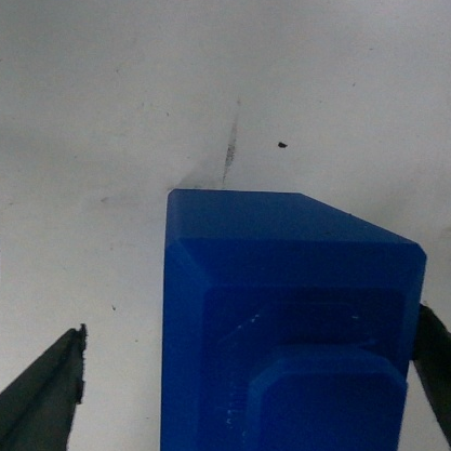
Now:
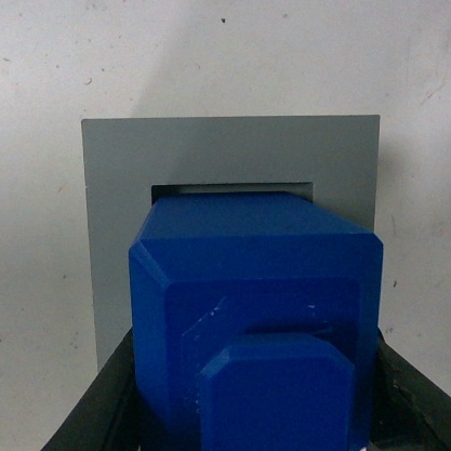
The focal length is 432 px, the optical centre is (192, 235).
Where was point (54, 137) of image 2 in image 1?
out of view
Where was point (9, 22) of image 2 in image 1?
out of view
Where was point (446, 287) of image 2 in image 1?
out of view
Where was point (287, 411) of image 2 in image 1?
on the gripper
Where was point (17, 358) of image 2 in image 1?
out of view
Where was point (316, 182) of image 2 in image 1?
out of view
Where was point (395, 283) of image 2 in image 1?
out of view
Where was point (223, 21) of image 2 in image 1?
out of view
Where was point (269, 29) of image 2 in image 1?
out of view
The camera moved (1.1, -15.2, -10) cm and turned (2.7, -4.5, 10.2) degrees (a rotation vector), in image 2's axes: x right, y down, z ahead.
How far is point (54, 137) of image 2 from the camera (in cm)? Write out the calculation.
Match in image 1: out of view, so can't triangulate
Depth ~ 20.6 cm
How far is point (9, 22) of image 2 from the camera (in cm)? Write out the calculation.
Match in image 1: out of view, so can't triangulate
Depth ~ 19.6 cm
